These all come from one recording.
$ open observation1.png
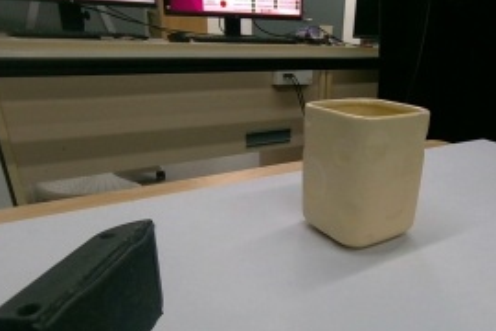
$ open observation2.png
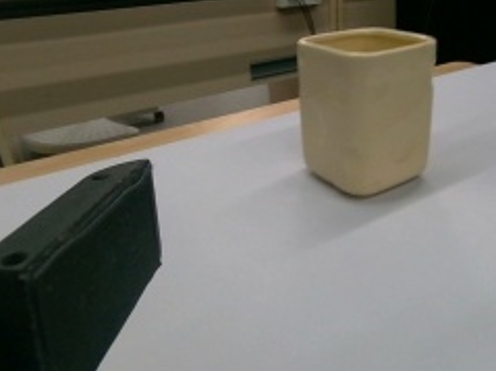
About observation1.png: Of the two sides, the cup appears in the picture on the right.
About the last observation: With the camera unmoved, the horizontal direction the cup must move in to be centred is left.
